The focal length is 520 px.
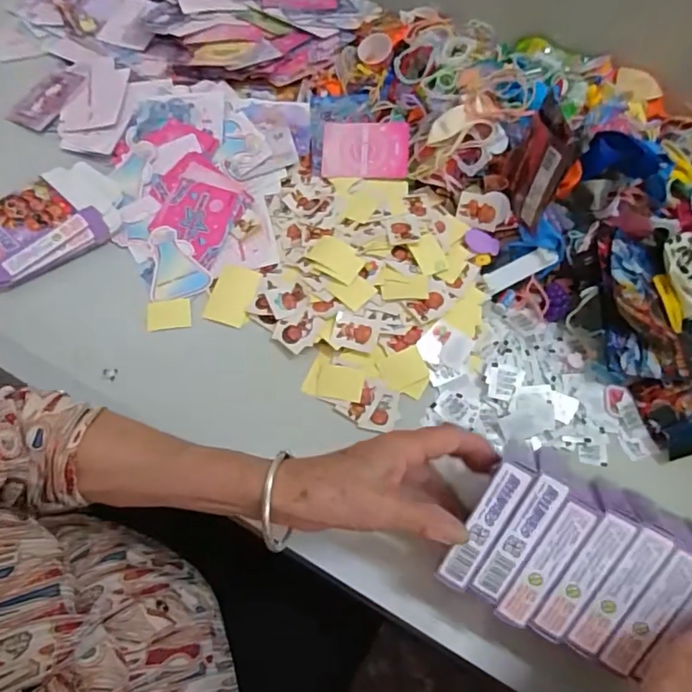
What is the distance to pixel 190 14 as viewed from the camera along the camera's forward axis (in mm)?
636

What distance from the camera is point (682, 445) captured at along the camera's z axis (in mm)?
440

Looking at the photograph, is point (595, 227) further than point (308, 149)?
No

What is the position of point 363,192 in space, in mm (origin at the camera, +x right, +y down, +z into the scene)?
(17, -151, 535)

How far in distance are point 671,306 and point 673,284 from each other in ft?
0.069

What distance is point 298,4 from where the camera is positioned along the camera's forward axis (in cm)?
64.9

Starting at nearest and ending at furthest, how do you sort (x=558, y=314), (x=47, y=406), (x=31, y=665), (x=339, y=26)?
(x=31, y=665)
(x=47, y=406)
(x=558, y=314)
(x=339, y=26)

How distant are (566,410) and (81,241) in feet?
1.540

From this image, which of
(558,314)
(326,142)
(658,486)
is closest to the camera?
(658,486)

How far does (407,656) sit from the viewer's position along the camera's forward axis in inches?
34.72

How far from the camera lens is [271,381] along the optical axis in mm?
461

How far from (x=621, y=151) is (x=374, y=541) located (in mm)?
388

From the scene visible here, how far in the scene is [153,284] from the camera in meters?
0.496

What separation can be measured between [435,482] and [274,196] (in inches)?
13.17

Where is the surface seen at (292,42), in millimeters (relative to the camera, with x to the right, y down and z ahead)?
(-60, -334, 608)

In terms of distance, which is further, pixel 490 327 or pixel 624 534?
pixel 490 327

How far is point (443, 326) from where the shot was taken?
1.540ft

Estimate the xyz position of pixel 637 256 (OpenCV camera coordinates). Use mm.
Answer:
(262, -78, 491)

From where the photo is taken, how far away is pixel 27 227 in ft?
1.637

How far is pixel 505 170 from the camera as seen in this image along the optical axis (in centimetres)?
52.3

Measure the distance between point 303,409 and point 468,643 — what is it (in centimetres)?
21.9

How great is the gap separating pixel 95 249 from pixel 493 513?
0.430 m
